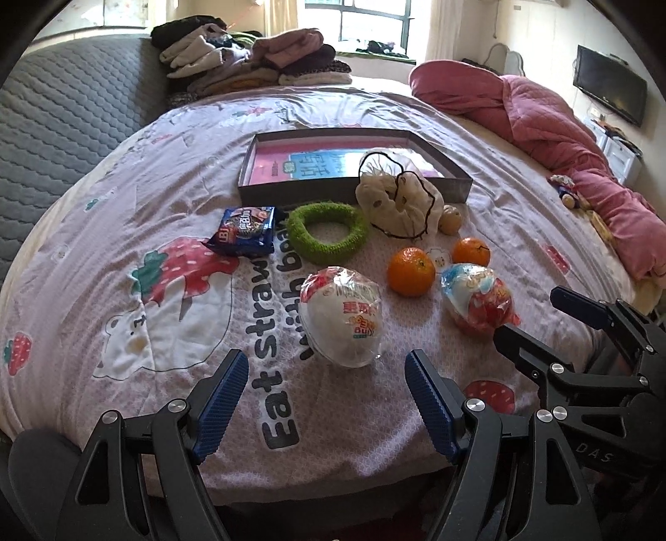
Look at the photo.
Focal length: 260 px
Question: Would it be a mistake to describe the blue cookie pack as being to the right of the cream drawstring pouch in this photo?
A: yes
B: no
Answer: A

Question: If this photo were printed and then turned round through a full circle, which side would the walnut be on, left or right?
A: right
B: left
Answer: A

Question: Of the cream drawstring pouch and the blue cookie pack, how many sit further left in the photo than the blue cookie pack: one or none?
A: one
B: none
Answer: B

